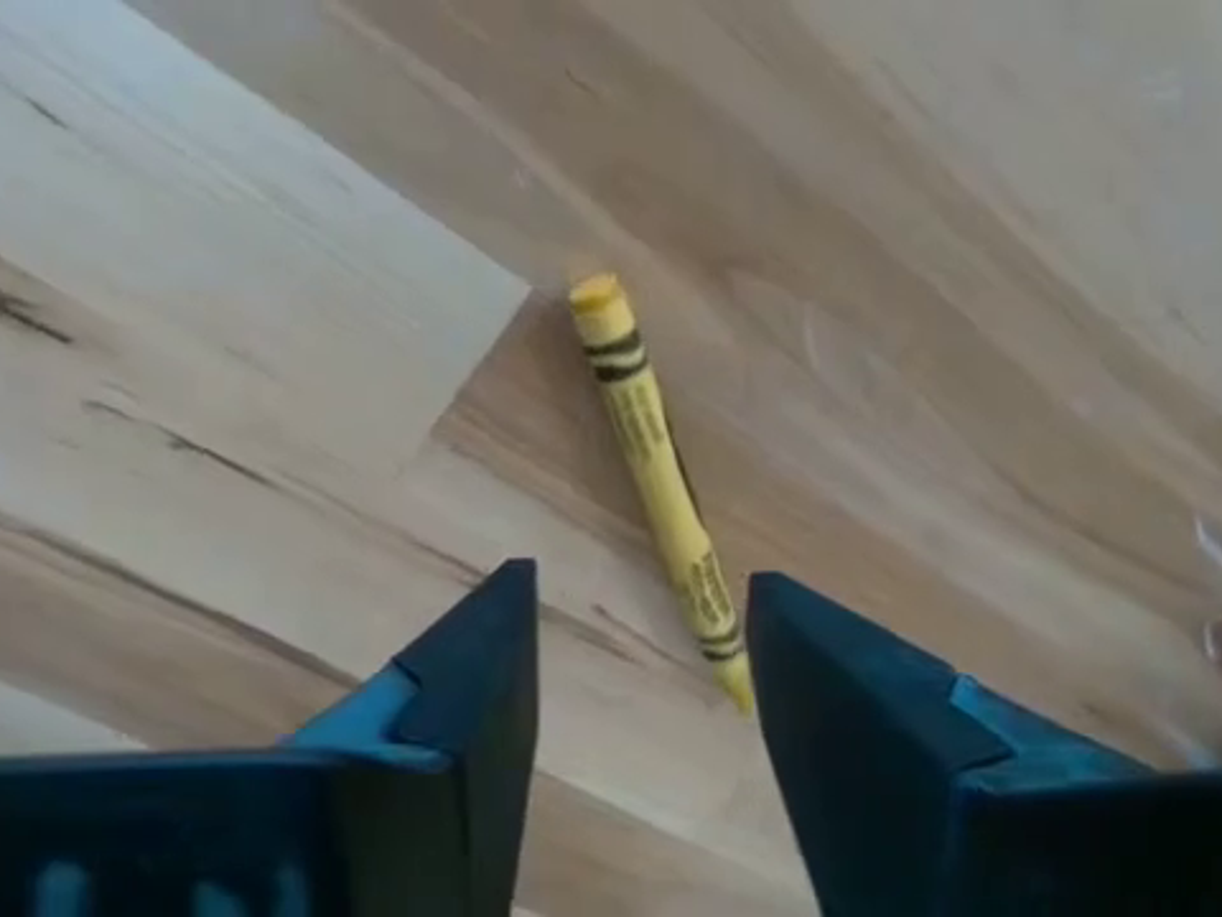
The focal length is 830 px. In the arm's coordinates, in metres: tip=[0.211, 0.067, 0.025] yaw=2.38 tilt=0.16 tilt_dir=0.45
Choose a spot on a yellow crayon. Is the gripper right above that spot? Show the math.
Yellow crayon: pixel (607, 327)
Spot straight below the gripper: (659, 468)
Error right in the picture: about -0.009 m
Error up in the picture: about 0.024 m
Picture right, in the arm's axes = (cos(yaw), sin(yaw)) = (cos(2.38), sin(2.38)) = (-0.724, 0.690)
Picture up, in the arm's axes = (-sin(yaw), cos(yaw)) = (-0.690, -0.724)
Move = error right * picture right + error up * picture up = -0.009 * (-0.724, 0.690) + 0.024 * (-0.690, -0.724) = (-0.010, -0.024) m
New position = tip + move = (0.211, 0.067) + (-0.010, -0.024) = (0.201, 0.043) m
Length of the move = sqrt((-0.010)^2 + (-0.024)^2) = 0.026 m
Lined up (within 0.02 m)? 0.026 >= 0.02, so no
